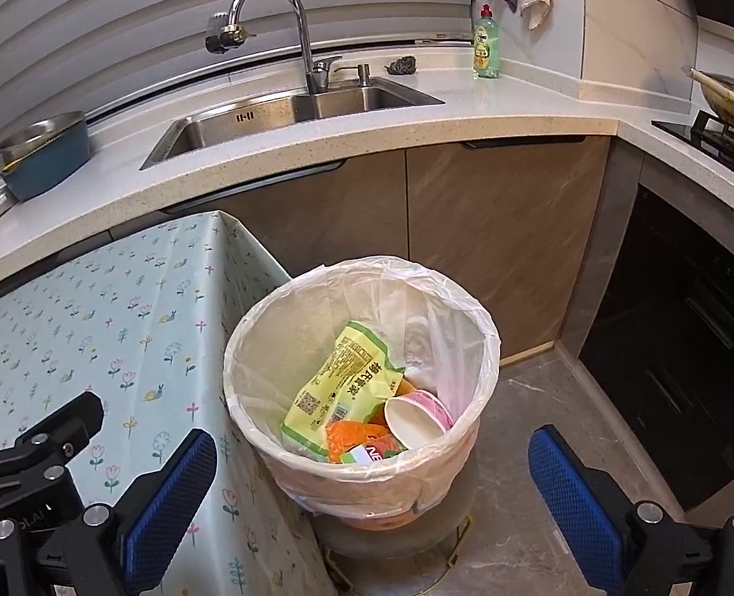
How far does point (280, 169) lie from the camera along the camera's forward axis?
55.0 centimetres

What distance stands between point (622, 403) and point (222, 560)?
107.4 cm

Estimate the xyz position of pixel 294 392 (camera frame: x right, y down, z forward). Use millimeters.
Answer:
(-87, 113, 451)

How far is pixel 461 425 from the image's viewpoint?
26.4 centimetres

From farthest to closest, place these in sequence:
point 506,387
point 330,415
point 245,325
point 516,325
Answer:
point 506,387
point 516,325
point 330,415
point 245,325

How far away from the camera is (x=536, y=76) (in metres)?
0.844

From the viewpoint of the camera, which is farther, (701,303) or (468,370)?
(701,303)

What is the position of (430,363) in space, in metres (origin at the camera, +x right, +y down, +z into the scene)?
(0.075, 0.077, 0.449)

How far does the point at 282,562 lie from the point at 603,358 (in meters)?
1.016

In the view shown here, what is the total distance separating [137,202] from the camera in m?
0.504

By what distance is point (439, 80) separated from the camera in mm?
884

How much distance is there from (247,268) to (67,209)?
36.4 cm

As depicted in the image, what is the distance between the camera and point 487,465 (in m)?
0.920

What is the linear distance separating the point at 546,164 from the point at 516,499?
31.38 inches

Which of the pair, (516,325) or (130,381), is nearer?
(130,381)

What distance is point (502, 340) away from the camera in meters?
1.034

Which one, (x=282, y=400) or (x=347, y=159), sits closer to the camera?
(x=282, y=400)

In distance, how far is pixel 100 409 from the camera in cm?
13.4

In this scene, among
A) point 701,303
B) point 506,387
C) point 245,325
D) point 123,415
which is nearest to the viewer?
point 123,415

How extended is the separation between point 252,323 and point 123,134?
91.1 centimetres

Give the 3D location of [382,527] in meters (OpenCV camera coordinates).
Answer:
(0.019, 0.283, 0.419)

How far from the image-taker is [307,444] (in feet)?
1.297

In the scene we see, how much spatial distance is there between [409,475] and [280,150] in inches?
18.47
